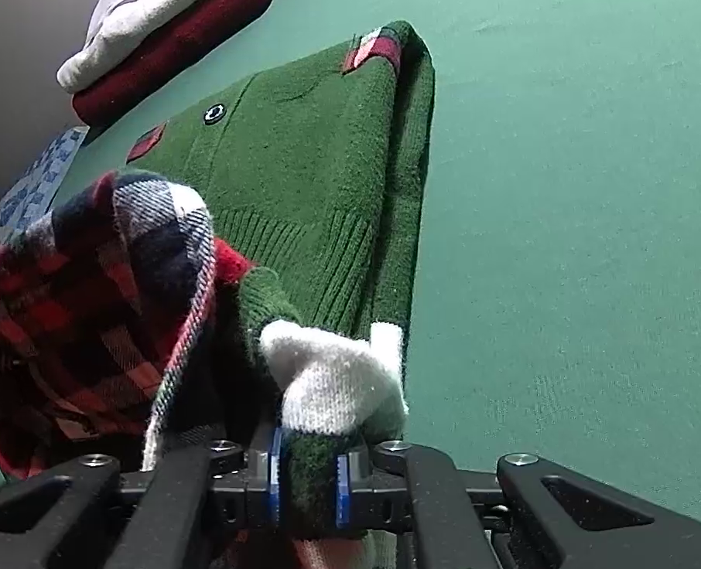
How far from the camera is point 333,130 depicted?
0.252 meters

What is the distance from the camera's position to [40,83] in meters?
0.810

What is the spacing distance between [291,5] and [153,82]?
187mm

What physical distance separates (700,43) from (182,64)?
1.644 ft

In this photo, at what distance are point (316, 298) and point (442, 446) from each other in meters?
0.066

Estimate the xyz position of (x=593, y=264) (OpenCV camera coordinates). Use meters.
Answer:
(0.081, -0.006, 0.180)

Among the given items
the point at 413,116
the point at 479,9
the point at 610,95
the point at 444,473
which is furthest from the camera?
the point at 479,9

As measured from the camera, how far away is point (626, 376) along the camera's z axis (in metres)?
0.154

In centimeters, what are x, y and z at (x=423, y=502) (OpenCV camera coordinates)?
(1.1, 3.2, 7.9)

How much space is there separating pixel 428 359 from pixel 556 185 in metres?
0.081

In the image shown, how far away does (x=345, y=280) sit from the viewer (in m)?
0.200

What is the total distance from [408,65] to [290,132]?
6.8 centimetres

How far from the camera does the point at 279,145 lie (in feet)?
0.870

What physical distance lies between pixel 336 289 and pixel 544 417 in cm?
8.2

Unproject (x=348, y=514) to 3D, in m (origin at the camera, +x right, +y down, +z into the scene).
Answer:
(0.000, 0.040, 0.094)

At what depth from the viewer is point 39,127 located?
888mm

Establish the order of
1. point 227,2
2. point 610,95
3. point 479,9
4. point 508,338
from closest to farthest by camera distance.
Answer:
1. point 508,338
2. point 610,95
3. point 479,9
4. point 227,2

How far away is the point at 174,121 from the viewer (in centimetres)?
32.3

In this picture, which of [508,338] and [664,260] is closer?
[664,260]

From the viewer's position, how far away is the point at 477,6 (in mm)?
300

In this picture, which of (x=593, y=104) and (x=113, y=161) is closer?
(x=593, y=104)

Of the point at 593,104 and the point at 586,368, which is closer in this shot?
the point at 586,368

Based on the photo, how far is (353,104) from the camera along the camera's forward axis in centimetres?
23.8
